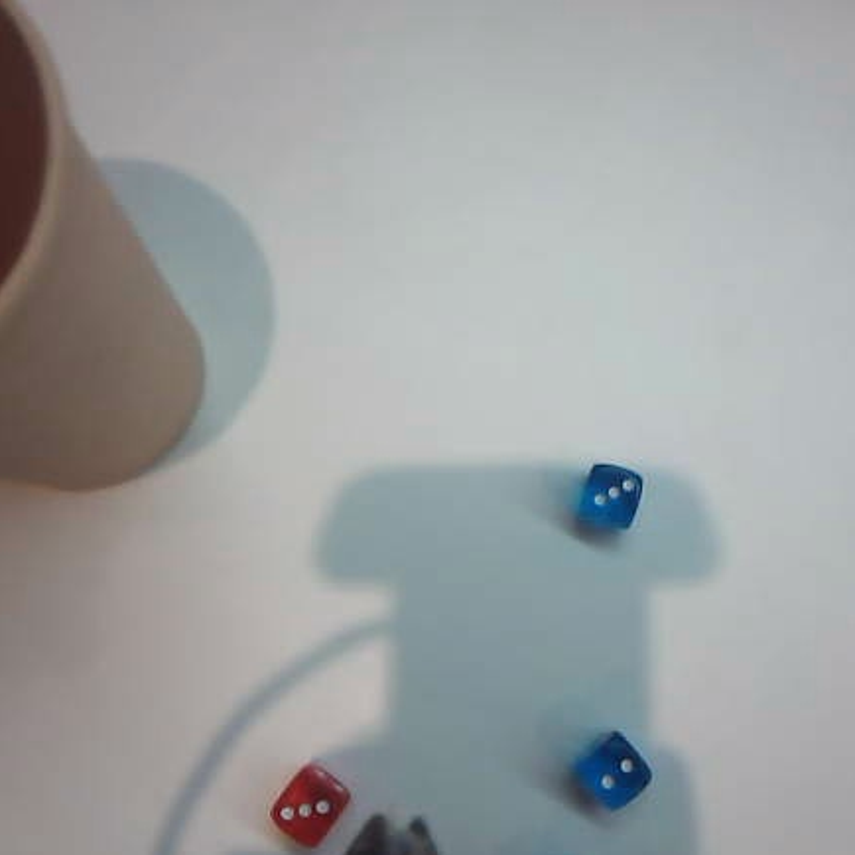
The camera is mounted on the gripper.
the red dice located at (314, 798) width across	1.2 centimetres
camera proximity the red dice located at (314, 798) vs the tan paper cup located at (20, 345)	the tan paper cup
real distance the tan paper cup located at (20, 345) to the red dice located at (314, 798)	10.8 centimetres
